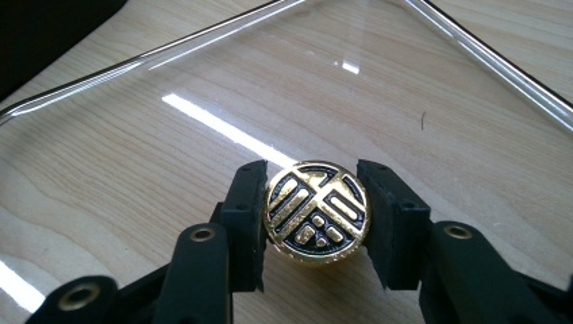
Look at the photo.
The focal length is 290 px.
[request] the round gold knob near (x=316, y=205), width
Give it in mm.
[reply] 28 mm
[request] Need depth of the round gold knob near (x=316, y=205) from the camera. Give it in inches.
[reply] 3.1 in
